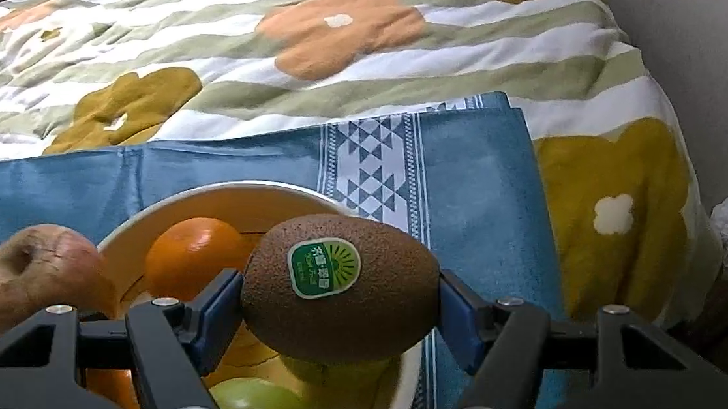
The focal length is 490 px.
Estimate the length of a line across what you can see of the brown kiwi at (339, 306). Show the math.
Real span ≈ 4.1 cm
Edge pixels: (332, 365), (351, 217)
Span in pixels = √((351 - 332)² + (365 - 217)²) = 149 px
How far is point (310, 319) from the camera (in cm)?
12.0
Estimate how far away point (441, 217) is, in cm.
28.2
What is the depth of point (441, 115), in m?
0.336
